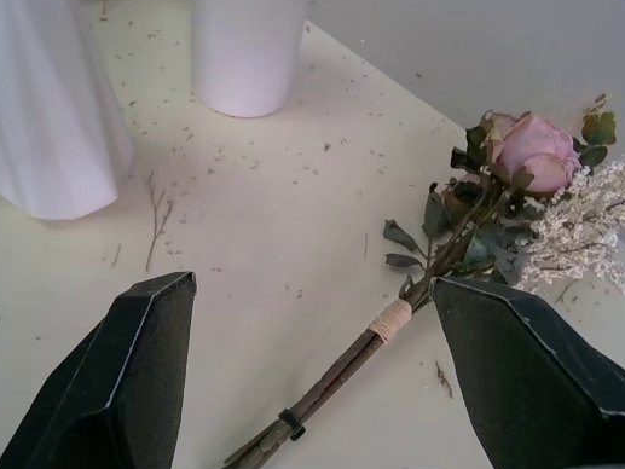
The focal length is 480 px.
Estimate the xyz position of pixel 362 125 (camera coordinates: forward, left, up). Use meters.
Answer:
(0.377, -0.038, 0.085)

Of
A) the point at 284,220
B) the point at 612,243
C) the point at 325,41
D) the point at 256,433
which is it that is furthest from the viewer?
the point at 325,41

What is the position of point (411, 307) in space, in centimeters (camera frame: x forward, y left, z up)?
(26.6, -5.4, -4.0)

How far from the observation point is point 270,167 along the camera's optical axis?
0.327 meters

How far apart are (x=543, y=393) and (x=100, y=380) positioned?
0.061m

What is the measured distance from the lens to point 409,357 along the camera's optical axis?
0.865ft

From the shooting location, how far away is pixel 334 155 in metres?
0.349

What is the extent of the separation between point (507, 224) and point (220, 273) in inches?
6.16

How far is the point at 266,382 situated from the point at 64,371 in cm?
18.4

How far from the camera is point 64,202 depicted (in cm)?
25.1

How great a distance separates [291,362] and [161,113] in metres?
0.201

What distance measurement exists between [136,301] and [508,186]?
0.231 m

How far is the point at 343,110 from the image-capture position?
1.255 ft

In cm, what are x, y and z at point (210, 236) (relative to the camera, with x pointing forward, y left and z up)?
(28.3, 6.1, -0.1)

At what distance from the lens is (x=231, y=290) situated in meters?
0.264

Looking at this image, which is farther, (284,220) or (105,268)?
(284,220)

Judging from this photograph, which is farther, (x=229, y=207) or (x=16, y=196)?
(x=229, y=207)

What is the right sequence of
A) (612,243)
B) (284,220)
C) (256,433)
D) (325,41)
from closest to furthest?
(256,433) → (612,243) → (284,220) → (325,41)

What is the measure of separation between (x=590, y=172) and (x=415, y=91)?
0.183 meters

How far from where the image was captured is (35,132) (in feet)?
0.711

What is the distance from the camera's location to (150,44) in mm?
378

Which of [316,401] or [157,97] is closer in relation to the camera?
[316,401]

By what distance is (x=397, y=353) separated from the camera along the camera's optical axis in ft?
0.864
